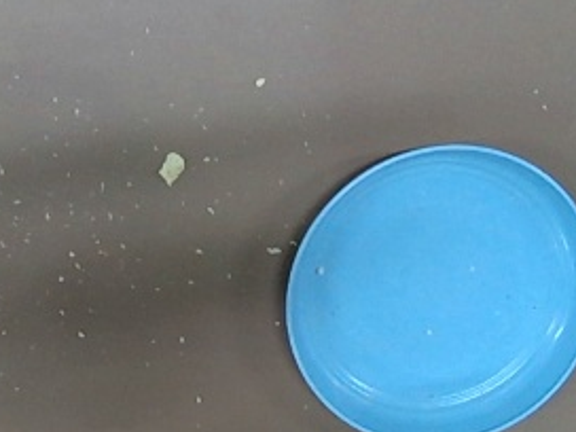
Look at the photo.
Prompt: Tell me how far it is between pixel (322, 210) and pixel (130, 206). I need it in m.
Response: Around 0.118 m, point to point.

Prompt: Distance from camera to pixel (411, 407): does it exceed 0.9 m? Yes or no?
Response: No

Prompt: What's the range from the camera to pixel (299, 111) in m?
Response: Pixel (299, 111) sits about 0.507 m away.

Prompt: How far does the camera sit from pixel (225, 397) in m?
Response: About 0.547 m.

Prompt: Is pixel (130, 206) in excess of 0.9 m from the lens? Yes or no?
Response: No

